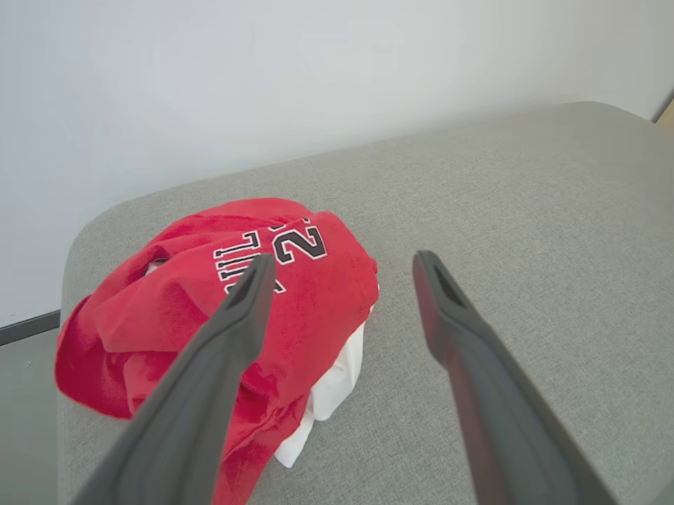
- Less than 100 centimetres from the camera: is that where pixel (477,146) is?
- Yes
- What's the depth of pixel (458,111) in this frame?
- Maybe 65.3 centimetres.
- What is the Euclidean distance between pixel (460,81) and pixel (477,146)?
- Around 16.2 centimetres, point to point.
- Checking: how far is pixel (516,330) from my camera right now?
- I'd say 31.1 centimetres.
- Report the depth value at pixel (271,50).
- Estimated at 43.7 centimetres.
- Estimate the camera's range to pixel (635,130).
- Its depth is about 57.2 centimetres.
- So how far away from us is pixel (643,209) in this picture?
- Depth: 43.7 centimetres.
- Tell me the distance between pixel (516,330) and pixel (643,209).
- Straight line: 28.8 centimetres.
